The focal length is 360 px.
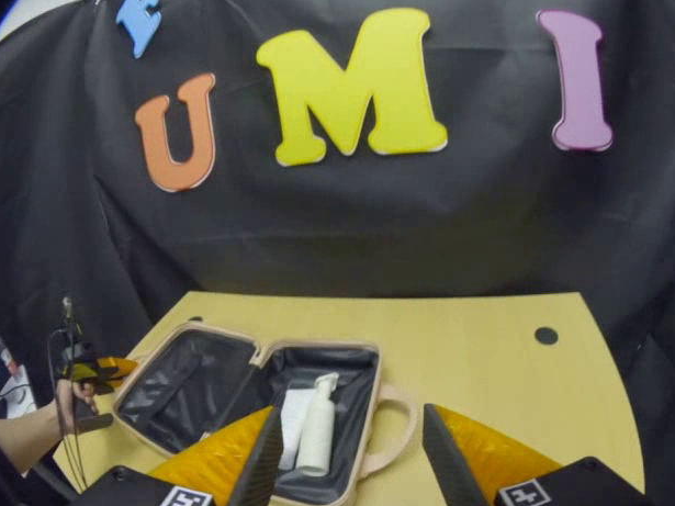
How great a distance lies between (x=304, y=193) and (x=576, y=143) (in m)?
0.618

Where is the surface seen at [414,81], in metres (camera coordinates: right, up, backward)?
(0.150, 0.393, -0.638)

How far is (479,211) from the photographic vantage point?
73.4 cm

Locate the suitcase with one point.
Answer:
(195, 374)

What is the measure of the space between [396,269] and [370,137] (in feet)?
1.164

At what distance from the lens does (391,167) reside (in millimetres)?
744

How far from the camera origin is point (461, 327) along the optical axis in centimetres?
71.5

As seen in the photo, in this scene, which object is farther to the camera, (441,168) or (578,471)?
(441,168)

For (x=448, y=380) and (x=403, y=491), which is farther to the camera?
(x=448, y=380)

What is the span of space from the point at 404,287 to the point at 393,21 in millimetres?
697

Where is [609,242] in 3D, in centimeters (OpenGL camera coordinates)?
(63.3, 4.8, -66.7)

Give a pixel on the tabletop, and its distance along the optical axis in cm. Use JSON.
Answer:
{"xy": [502, 352], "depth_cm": 62.0}

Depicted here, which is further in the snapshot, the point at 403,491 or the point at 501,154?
the point at 501,154

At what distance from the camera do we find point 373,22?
587mm

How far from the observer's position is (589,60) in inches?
18.93

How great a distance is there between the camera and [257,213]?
89.4 centimetres

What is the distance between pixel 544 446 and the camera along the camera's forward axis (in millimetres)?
405

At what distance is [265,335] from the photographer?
0.805 metres

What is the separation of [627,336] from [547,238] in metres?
0.467
